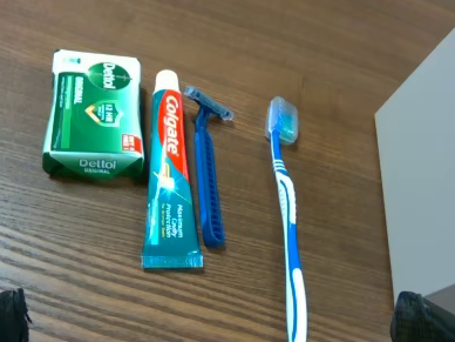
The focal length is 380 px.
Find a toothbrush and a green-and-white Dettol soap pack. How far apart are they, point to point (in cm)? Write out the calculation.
Toothbrush: pixel (283, 122), depth ≈ 29.3 cm
Green-and-white Dettol soap pack: pixel (92, 139), depth ≈ 21.6 cm
Gap in the image plane ≈ 12.4 cm
Depth gap = 29.3 - 21.6 = 7.7 cm
Distance = √(gap in the image plane² + depth gap²) = √(12.4² + 7.7²) = 14.6 cm
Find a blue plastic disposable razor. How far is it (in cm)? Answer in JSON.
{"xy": [212, 227], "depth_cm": 22.9}
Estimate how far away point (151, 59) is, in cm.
30.9
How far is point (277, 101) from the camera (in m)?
0.302
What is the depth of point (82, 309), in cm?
18.9
